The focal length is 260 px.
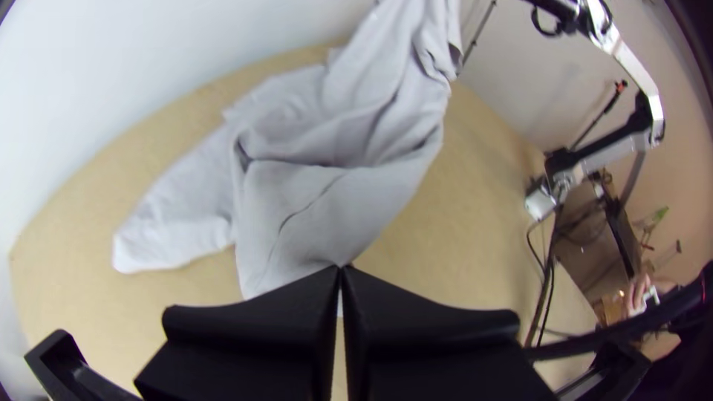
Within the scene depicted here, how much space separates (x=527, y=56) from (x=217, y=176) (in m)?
1.776

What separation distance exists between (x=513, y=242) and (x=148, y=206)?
0.596 meters

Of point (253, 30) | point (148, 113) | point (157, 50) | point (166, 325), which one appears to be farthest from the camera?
point (253, 30)

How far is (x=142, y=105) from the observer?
14.14 inches

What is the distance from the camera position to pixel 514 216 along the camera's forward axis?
16.67 inches

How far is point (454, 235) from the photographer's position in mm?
370

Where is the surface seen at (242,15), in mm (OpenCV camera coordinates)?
(-208, -399, 407)

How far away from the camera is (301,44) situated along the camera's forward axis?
2.013 feet

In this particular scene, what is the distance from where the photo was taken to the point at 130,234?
0.852ft

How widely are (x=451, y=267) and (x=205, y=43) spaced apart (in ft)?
1.979

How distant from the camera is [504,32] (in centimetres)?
105.9

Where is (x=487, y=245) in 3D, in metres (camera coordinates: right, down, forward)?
(0.245, 0.070, 0.374)

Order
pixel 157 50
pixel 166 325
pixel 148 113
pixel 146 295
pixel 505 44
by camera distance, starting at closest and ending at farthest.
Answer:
pixel 166 325 → pixel 146 295 → pixel 157 50 → pixel 148 113 → pixel 505 44

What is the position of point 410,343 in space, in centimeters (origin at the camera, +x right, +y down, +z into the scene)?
(1.2, 2.4, 3.7)

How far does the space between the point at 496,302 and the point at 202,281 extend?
41.3 cm

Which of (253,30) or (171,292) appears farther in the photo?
(253,30)

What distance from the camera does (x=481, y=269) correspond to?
1.140 ft

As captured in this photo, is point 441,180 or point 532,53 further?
point 532,53

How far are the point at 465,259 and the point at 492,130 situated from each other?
0.406m

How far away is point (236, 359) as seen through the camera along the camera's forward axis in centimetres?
3.8

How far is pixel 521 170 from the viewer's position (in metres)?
0.512

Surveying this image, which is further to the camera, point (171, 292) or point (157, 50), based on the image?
point (157, 50)

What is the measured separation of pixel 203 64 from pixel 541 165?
884 mm
